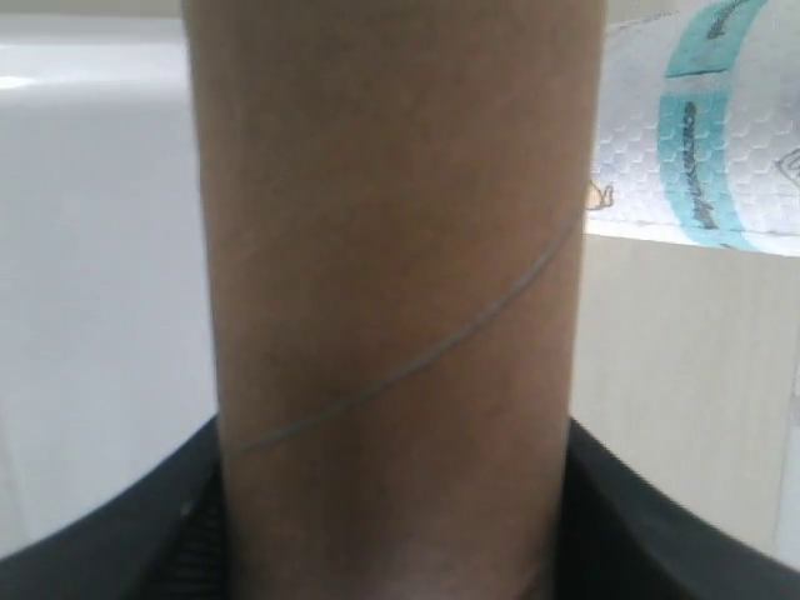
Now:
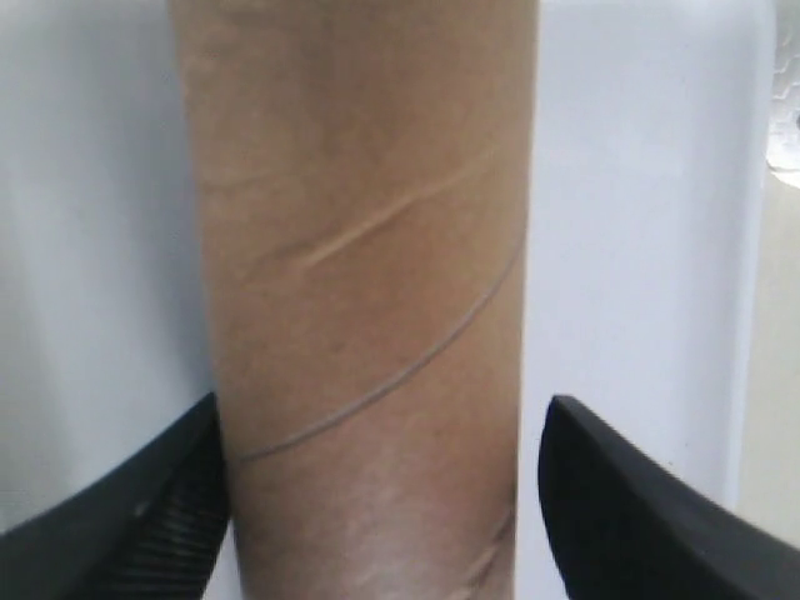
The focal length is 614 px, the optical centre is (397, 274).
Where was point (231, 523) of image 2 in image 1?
on the gripper
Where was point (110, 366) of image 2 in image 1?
[34, 348]
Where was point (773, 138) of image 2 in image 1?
hidden
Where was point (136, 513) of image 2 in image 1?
on the gripper
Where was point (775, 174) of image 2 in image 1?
hidden
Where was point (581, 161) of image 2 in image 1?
hidden
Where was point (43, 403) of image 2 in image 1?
out of view
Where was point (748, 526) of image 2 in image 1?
on the gripper
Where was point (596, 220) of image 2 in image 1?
hidden
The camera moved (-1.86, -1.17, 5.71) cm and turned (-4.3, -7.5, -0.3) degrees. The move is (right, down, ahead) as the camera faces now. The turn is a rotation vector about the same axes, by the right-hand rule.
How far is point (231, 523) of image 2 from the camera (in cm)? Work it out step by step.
Match in image 1: it moves with the camera, so can't triangulate
Estimated depth ~ 10.8 cm
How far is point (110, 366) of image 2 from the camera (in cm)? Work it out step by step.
Match in image 1: (34, 348)
Lens distortion: small
With the camera's turn undone = (34, 348) rotated by (4.3, 7.5, 0.3) degrees = (137, 297)
Disparity in y = 297 - 366 = -69 px
Pixels from centre = 297 - 274 = 23 px
Depth = (focal length * move down - pixels from centre * move ahead) / disparity = (614 * (-1.17) - 23 * 5.71) / (-69) = (-718.38 - 131.33) / (-69) = -849.71 / (-69) = 12.3 cm
